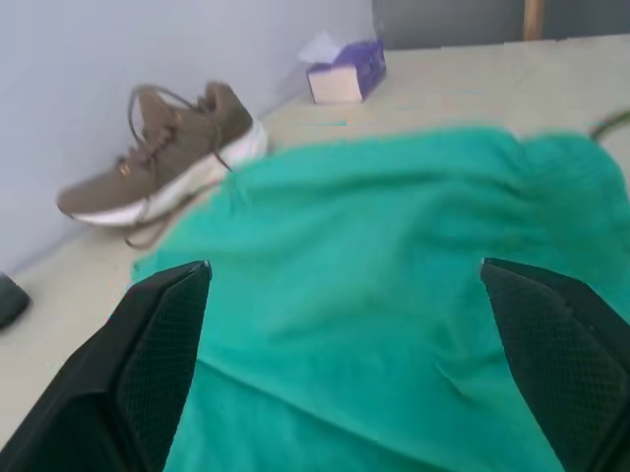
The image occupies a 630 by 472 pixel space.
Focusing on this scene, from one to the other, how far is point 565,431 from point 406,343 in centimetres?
14.3

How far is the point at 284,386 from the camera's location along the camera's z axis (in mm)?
217

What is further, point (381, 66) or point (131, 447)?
point (381, 66)

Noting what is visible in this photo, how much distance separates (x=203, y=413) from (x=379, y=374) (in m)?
0.105

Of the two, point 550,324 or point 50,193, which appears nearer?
point 550,324

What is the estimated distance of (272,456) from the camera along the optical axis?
19.6 cm

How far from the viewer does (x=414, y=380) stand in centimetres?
19.8

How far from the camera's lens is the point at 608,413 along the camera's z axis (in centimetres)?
6.1

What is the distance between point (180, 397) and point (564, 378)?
75 mm

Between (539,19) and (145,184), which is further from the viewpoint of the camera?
(539,19)

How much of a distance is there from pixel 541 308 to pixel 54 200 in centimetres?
55.7

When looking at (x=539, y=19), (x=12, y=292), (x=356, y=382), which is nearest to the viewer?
(x=356, y=382)

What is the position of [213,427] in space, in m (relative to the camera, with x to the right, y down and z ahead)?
(-0.058, 0.107, 0.218)

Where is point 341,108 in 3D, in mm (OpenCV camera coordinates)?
(42, -209, 626)

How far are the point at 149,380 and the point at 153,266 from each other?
33.3cm

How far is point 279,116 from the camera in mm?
678

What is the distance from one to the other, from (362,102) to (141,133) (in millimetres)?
334

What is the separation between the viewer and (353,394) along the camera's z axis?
202 millimetres

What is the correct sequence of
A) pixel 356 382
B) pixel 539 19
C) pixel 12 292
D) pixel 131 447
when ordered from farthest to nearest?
pixel 539 19 > pixel 12 292 > pixel 356 382 > pixel 131 447

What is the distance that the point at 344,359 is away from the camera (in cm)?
21.9

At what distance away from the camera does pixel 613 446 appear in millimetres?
61

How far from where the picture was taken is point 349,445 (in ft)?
0.610

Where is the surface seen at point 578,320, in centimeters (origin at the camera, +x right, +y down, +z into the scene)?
(4.6, 1.4, 6.7)
